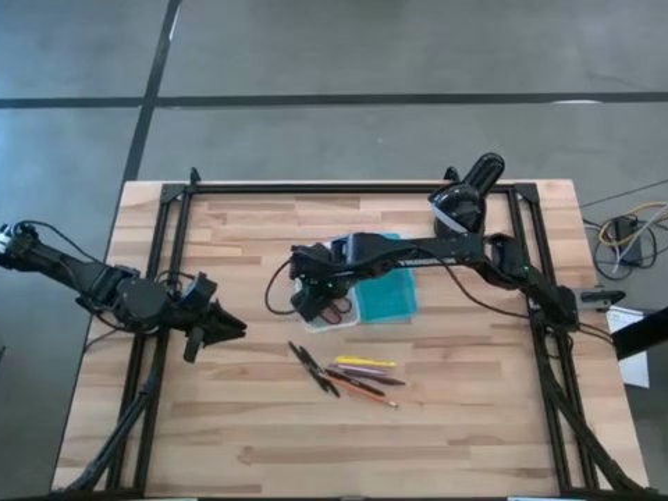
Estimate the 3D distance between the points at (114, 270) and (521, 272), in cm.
68.5
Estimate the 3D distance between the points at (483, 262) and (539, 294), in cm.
19.7
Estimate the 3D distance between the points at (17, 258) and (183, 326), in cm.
31.5
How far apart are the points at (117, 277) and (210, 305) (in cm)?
17.3
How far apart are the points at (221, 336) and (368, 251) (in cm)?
31.5
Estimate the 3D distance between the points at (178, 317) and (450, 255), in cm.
48.0
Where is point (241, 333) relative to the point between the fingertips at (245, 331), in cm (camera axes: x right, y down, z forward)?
-0.4, 0.0, -1.7
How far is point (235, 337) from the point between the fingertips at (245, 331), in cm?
2.3
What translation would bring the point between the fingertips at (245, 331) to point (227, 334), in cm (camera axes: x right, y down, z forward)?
-2.8, 0.0, -2.6
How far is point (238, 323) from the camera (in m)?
0.843
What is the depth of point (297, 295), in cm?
87.4
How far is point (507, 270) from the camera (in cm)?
72.7
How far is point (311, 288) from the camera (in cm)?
91.6
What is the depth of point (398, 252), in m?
0.733
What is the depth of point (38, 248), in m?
0.782
